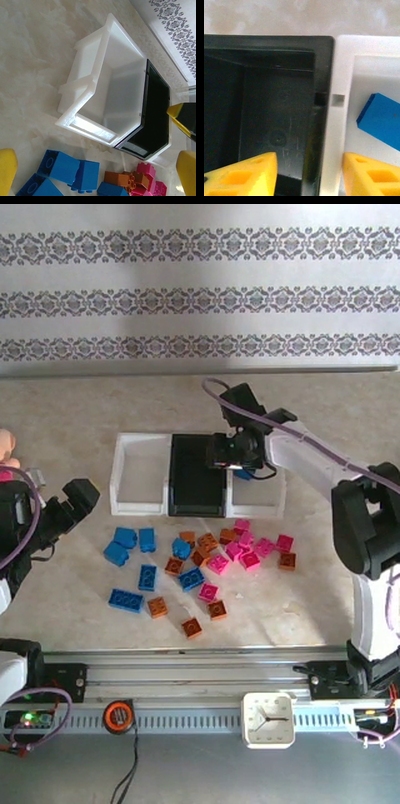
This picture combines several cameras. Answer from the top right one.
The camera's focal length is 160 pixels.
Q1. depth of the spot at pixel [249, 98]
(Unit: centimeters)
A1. 19cm

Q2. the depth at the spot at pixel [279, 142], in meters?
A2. 0.18m

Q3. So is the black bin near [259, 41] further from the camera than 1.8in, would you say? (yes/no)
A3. yes

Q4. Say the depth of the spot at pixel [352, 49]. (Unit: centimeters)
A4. 9cm

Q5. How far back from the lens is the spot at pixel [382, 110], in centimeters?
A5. 12cm

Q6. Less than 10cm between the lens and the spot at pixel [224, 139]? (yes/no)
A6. no

